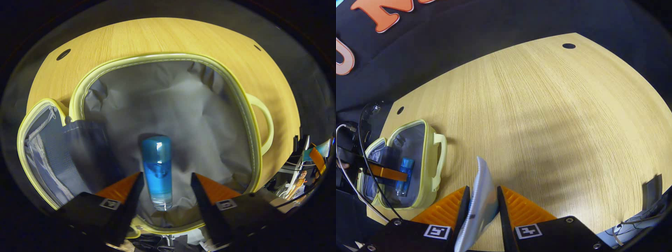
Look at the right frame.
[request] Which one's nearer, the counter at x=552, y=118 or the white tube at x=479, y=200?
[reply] The white tube.
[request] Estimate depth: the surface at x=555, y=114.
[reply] 34.9 cm.
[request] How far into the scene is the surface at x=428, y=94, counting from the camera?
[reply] 57.8 cm.
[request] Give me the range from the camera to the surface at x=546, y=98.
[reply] 38.2 cm.
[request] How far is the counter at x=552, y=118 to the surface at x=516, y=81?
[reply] 19.3 cm.
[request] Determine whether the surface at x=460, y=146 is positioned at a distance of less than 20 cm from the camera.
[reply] Nope.
